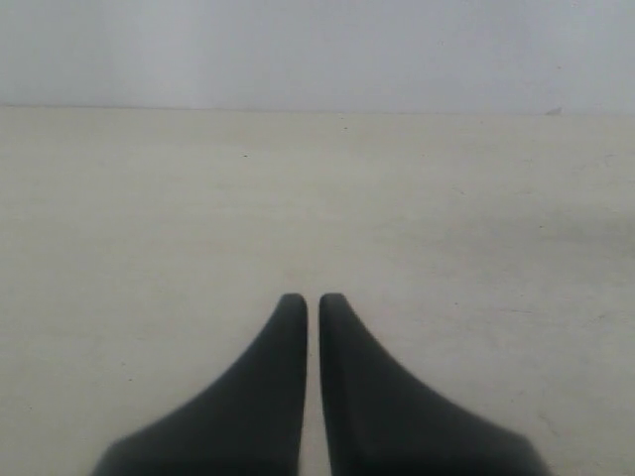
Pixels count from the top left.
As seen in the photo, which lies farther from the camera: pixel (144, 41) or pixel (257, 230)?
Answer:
Pixel (144, 41)
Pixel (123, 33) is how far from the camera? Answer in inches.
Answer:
Around 23.0 inches
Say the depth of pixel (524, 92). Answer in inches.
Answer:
Around 26.2 inches
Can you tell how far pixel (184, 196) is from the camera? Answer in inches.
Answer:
Around 18.0 inches
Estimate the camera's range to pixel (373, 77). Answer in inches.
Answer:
Around 25.2 inches
